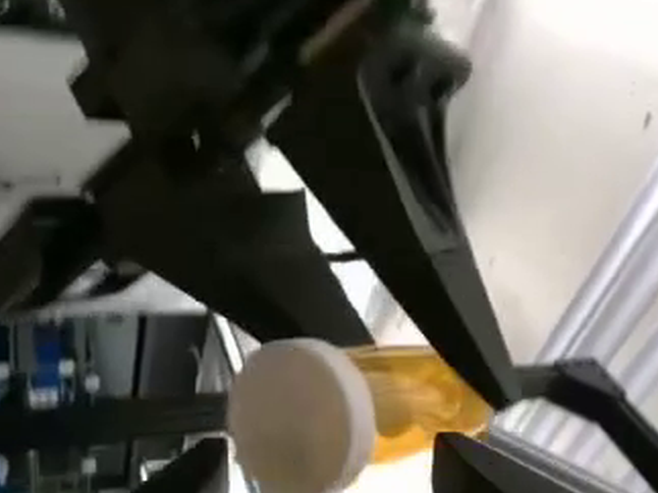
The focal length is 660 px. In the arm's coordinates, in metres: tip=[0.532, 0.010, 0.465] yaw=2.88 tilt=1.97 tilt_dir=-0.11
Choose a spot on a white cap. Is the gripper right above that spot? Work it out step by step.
White cap: at (302, 416)
Where the gripper would land: (328, 463)
Error right in the picture ≈ 0.004 m
Error up in the picture ≈ -0.010 m (measured in the arm's xy plane; from this camera angle, the point appears above the landing spot)
Picture right, in the arm's axes = (cos(yaw), sin(yaw)) = (cos(2.88), sin(2.88)) = (-0.966, 0.259)
Picture up, in the arm's axes = (-sin(yaw), cos(yaw)) = (-0.259, -0.966)
Move = error right × picture right + error up × picture up = 0.004 × (-0.966, 0.259) + (-0.010) × (-0.259, -0.966) = (-0.001, 0.011) m
New position = tip + move = (0.532, 0.010) + (-0.001, 0.011) = (0.531, 0.021) m
Length of the move = √((-0.001)² + 0.011²) = 0.011 m
Lined up (within 0.02 m)? 0.011 < 0.02, so yes
